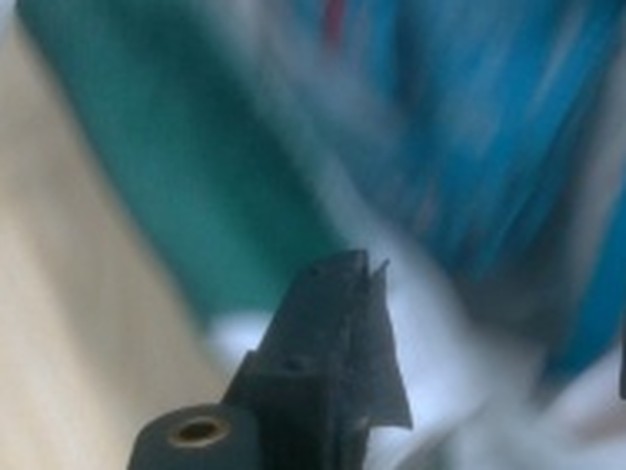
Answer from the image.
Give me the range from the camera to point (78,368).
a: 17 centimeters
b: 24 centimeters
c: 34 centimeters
b
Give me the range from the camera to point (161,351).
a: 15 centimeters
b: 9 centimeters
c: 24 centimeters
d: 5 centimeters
c
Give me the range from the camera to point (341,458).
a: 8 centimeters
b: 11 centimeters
a
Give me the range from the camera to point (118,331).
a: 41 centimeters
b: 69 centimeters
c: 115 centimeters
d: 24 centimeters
d
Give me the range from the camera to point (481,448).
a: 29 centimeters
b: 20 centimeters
b
